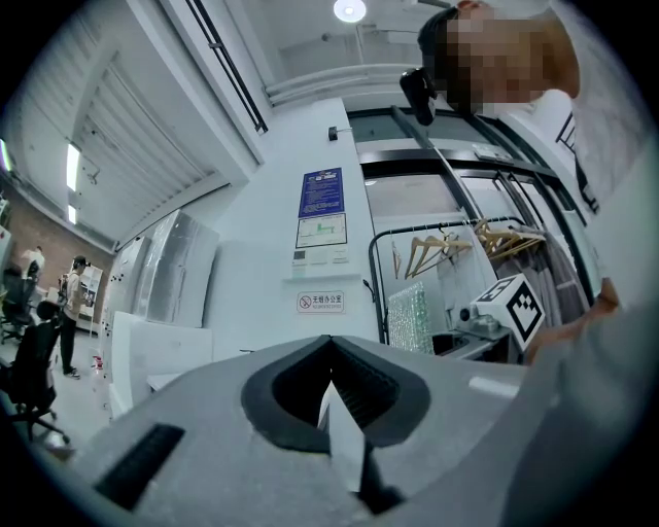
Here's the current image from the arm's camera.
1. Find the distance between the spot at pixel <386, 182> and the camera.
From where the picture was taken, the spot at pixel <386, 182> is about 1.517 m away.
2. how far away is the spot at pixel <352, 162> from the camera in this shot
The estimated depth of the spot at pixel <352, 162> from the camera is 1.116 m.
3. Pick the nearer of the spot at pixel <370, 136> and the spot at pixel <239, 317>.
In the comparison between the spot at pixel <370, 136> and the spot at pixel <239, 317>, the closer to the camera is the spot at pixel <239, 317>.
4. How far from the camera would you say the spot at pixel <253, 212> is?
The camera is separated from the spot at pixel <253, 212> by 1.140 m.
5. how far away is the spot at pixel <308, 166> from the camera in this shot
As far as I can tell, the spot at pixel <308, 166> is 1.213 m from the camera.
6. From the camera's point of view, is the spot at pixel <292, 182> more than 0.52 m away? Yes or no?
Yes
